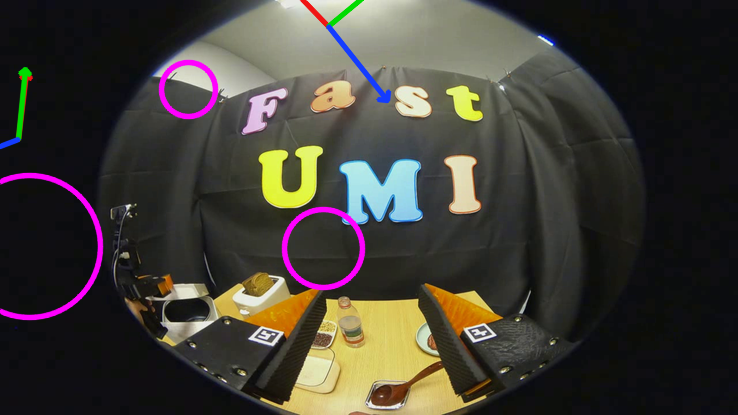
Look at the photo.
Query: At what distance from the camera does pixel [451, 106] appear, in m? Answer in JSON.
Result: {"result_m": 0.746}
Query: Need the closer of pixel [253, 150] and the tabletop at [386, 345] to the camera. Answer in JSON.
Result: {"result": "tabletop at [386, 345]"}
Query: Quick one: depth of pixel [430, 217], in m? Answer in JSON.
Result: {"result_m": 0.740}
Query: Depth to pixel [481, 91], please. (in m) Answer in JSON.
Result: {"result_m": 0.741}
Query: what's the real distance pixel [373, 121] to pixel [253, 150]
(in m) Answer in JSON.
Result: {"result_m": 0.608}
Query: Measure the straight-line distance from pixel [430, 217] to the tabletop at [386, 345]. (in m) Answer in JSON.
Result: {"result_m": 0.570}
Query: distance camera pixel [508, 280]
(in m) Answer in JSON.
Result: {"result_m": 0.692}
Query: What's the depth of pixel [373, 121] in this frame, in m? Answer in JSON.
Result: {"result_m": 0.750}
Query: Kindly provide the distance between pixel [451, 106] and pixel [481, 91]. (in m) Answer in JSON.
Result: {"result_m": 0.341}
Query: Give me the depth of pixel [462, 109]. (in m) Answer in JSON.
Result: {"result_m": 0.749}
